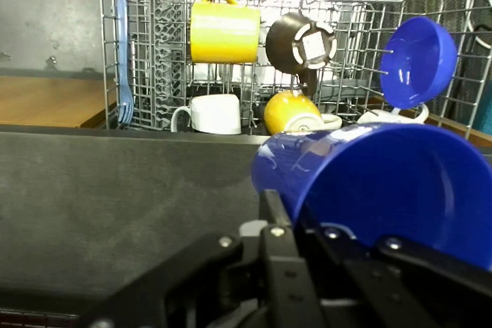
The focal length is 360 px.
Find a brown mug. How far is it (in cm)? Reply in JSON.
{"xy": [290, 41], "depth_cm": 50.8}
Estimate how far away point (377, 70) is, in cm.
62.7
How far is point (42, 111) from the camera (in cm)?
64.6
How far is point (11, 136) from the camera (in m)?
0.409
